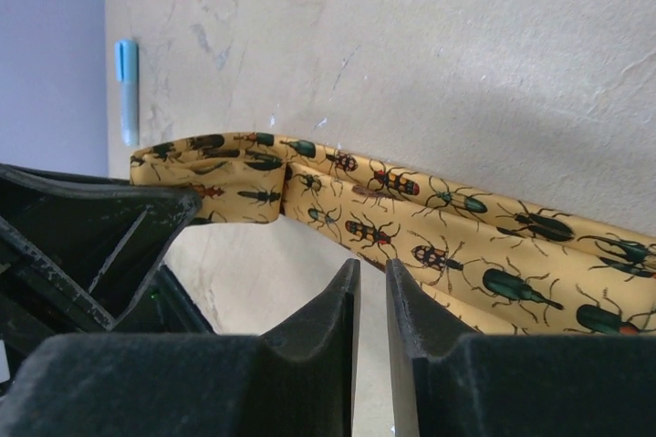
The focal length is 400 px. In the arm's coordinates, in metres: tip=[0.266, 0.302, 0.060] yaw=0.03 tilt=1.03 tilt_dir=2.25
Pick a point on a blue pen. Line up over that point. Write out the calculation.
Blue pen: at (126, 49)
Where the gripper would land: (436, 250)
Offset right in the image ≈ -0.404 m
Offset up in the image ≈ 0.166 m
Image right, in the arm's axes = (cos(yaw), sin(yaw)) = (cos(0.03), sin(0.03)) = (1.000, 0.030)
Image up, in the arm's axes = (-sin(yaw), cos(yaw)) = (-0.030, 1.000)
Move = offset right × image right + offset up × image up = -0.404 × (1.000, 0.030) + 0.166 × (-0.030, 1.000) = (-0.409, 0.154) m
Goal = tip + move = (0.266, 0.302) + (-0.409, 0.154) = (-0.143, 0.456) m
Length of the move = √((-0.409)² + 0.154²) = 0.437 m
Already lined up (within 0.02 m)? 0.437 ≥ 0.02, so no
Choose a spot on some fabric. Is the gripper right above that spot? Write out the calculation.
Fabric: at (532, 269)
Where the gripper would land: (436, 250)
Offset right in the image ≈ 0.043 m
Offset up in the image ≈ -0.001 m
Image right, in the arm's axes = (cos(yaw), sin(yaw)) = (cos(0.03), sin(0.03)) = (1.000, 0.030)
Image up, in the arm's axes = (-sin(yaw), cos(yaw)) = (-0.030, 1.000)
Move = offset right × image right + offset up × image up = 0.043 × (1.000, 0.030) + (-0.001) × (-0.030, 1.000) = (0.043, 0.000) m
Goal = tip + move = (0.266, 0.302) + (0.043, 0.000) = (0.309, 0.302) m
Length of the move = √(0.043² + 0.000²) = 0.043 m
Lined up (within 0.02 m)? 0.043 ≥ 0.02, so no
